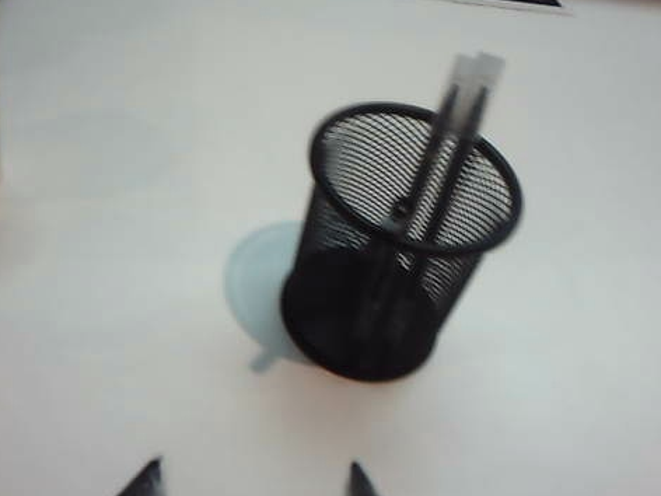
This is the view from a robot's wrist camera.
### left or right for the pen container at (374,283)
Right

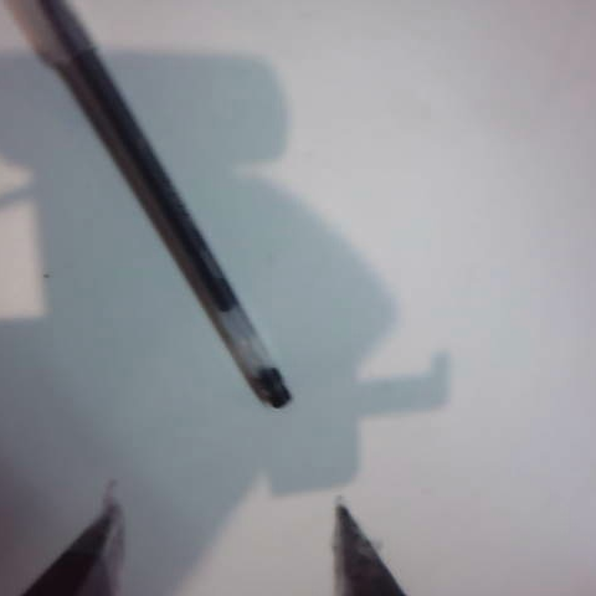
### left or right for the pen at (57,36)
Left

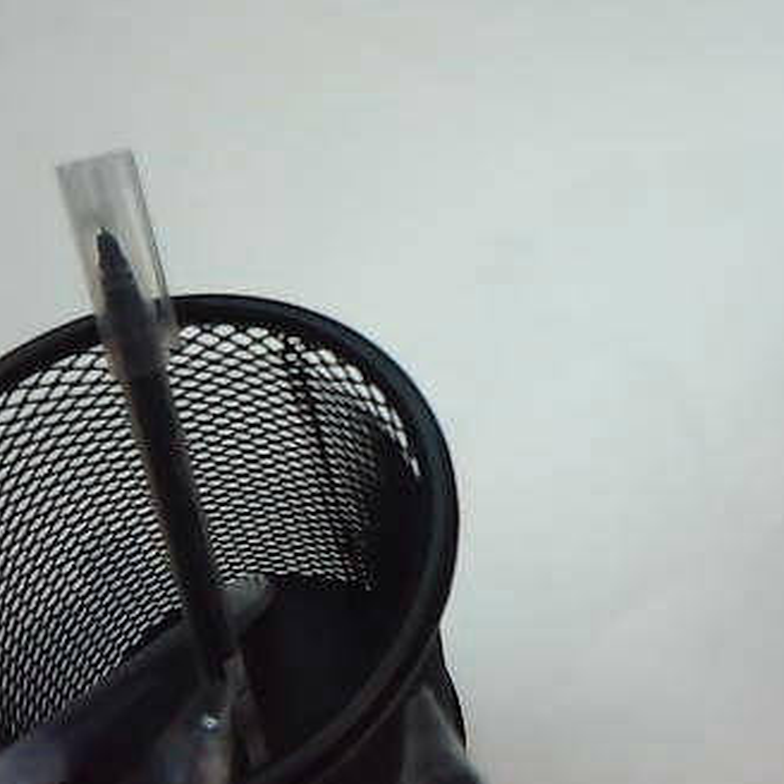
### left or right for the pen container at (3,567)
Left

